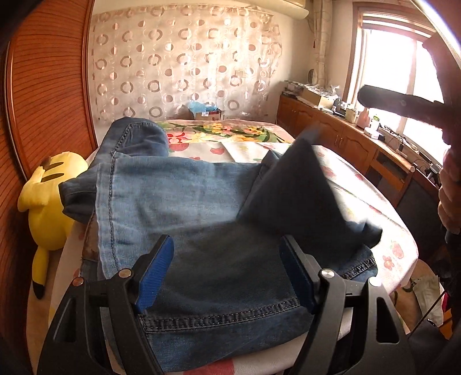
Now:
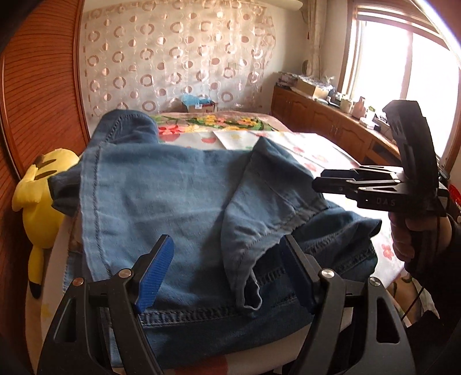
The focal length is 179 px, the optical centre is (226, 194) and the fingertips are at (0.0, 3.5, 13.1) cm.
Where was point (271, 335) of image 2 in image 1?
[276, 338]
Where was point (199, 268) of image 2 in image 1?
[209, 277]
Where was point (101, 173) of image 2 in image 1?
[116, 184]
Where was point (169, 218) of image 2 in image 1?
[181, 229]
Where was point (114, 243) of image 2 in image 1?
[128, 253]
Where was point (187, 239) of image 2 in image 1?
[198, 250]
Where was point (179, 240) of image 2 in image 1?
[191, 251]
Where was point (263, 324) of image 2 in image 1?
[270, 329]
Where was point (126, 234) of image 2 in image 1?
[140, 244]
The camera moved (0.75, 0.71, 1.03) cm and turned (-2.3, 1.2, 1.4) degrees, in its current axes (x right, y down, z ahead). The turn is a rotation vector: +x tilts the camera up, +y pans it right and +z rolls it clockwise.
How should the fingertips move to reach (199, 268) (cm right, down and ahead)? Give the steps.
Match in image 1: (209, 277)
Lens distortion: small
Without the rotation = (209, 277) rotated by (2.3, -1.2, -1.4) degrees = (207, 269)
Shift in x = 207 − 199 = 8 px, too small to triangulate
Depth ≈ 14.5 cm
Right of the camera ≈ -2.4 cm
Down from the camera ≈ 6.5 cm
From the fingertips = (right, down, depth) − fingertips = (-2.4, 6.5, 14.5) − (0.0, 3.5, 13.1) = (-2.4, 3.0, 1.4) cm
Between the fingers? no
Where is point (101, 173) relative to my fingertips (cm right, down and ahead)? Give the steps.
Match in image 1: (116, 184)
Lens distortion: too large to triangulate
Depth ≈ 14.6 cm
Right of the camera ≈ -12.6 cm
Down from the camera ≈ -2.1 cm
From the fingertips = (right, down, depth) − fingertips = (-12.6, -2.1, 14.6) − (0.0, 3.5, 13.1) = (-12.6, -5.6, 1.5) cm
Between the fingers? no
